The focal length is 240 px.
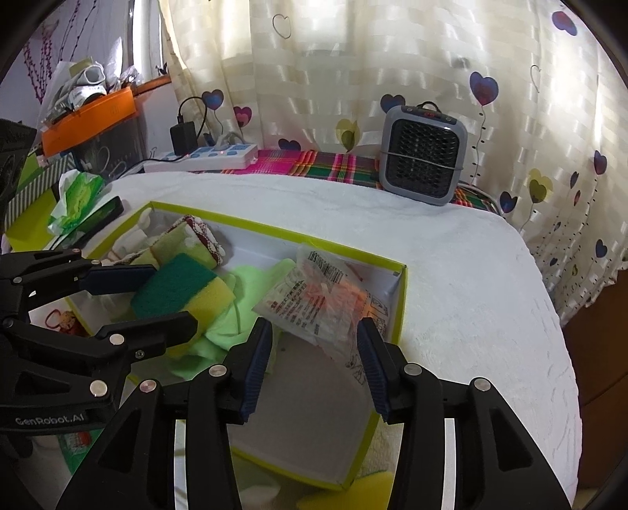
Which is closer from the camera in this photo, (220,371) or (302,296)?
(220,371)

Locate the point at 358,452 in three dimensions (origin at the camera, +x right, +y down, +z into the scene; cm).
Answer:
(2.2, 8.9, 8.6)

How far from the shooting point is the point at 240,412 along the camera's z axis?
63mm

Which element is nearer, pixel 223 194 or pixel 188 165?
pixel 223 194

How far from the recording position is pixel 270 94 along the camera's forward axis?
36.2cm

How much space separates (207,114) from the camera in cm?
38.7

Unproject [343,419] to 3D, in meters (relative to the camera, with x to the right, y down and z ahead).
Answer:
(0.018, 0.091, 0.119)

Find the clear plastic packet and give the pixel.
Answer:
[322, 302]

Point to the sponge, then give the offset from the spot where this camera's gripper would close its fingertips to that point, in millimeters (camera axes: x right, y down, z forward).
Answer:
[177,286], offset (-85, -22, 3)

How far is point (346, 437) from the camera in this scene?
0.11m

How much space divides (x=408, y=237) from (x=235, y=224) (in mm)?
173

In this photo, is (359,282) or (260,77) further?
(260,77)

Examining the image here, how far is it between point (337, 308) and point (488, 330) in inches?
5.50

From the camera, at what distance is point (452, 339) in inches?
6.18

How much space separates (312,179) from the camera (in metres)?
0.34

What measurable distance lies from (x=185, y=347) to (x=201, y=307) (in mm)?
28

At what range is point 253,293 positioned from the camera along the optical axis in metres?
0.16

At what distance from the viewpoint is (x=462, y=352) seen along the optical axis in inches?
5.85

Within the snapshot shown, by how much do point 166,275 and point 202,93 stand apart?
41.0 centimetres
